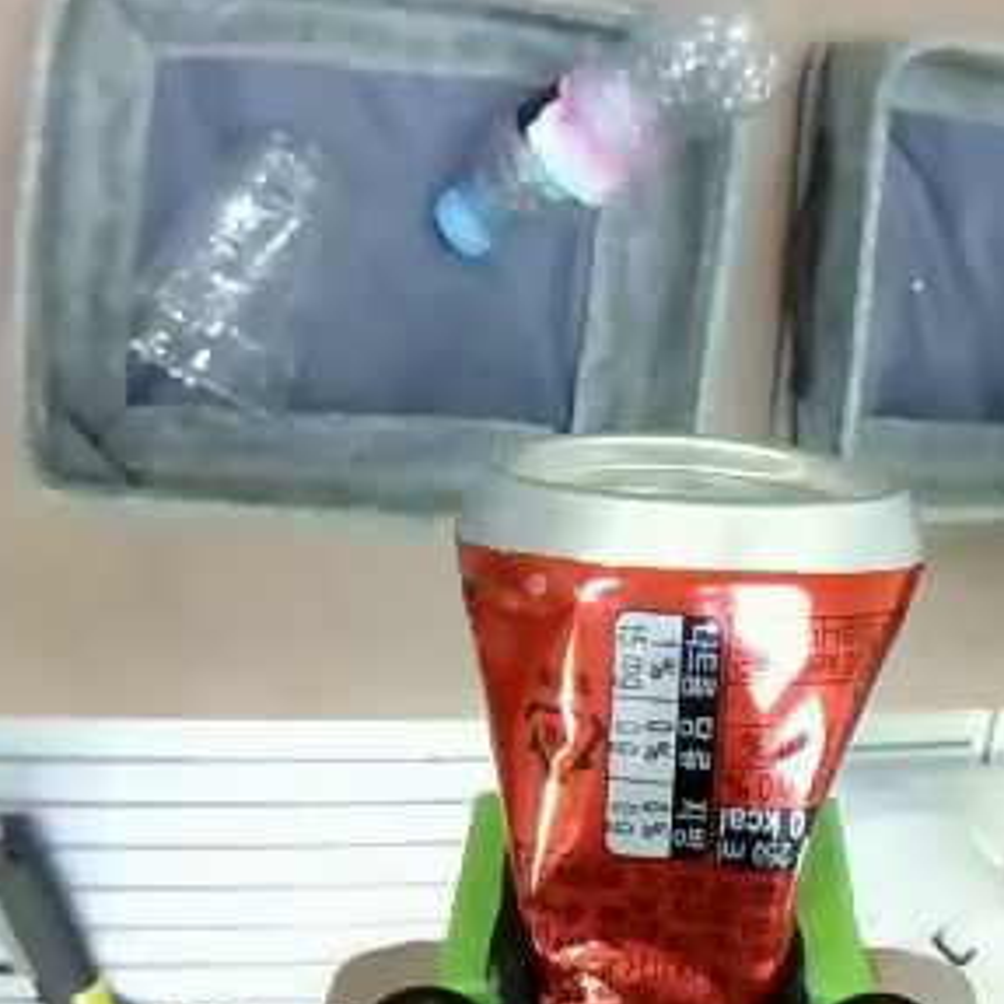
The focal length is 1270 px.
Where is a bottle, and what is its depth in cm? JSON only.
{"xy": [680, 82], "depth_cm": 45.7}
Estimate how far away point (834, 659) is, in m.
0.110
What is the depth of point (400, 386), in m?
0.572
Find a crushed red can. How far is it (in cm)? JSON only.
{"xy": [687, 606], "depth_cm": 10.7}
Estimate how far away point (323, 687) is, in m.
0.609
